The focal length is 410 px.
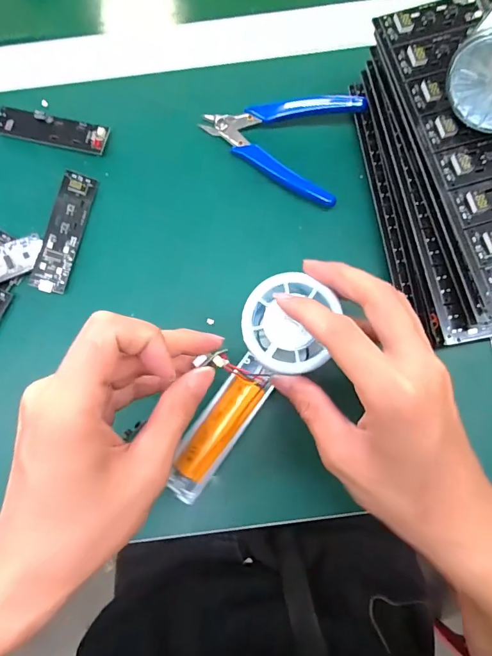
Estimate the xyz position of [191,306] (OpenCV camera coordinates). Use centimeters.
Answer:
(-4.0, -1.6, 29.8)

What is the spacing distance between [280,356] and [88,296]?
0.507 feet

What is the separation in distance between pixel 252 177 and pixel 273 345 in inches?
5.85

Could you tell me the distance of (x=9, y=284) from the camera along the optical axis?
0.296 meters

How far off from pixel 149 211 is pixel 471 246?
8.68 inches

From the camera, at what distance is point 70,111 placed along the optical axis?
324 mm

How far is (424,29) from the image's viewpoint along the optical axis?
0.849ft

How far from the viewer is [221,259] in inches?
12.13

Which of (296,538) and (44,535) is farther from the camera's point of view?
(296,538)

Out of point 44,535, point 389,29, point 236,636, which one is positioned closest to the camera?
point 44,535

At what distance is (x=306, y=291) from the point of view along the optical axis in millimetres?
234

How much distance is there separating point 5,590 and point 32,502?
0.039 meters

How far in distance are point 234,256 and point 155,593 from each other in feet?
1.085

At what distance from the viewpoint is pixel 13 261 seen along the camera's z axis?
0.291 meters

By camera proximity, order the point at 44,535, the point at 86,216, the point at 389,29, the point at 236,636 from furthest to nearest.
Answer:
the point at 236,636 → the point at 86,216 → the point at 389,29 → the point at 44,535

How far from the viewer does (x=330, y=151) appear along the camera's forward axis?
30.9 cm

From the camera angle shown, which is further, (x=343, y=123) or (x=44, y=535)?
(x=343, y=123)

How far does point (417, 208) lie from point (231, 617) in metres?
0.375

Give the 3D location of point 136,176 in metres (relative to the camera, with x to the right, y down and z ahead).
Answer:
(-0.085, -0.117, 0.314)

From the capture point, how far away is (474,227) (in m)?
0.236

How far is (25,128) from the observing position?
318 millimetres

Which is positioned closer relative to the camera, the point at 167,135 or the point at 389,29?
the point at 389,29

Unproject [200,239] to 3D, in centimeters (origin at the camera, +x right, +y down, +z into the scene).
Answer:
(-3.5, -6.7, 31.0)
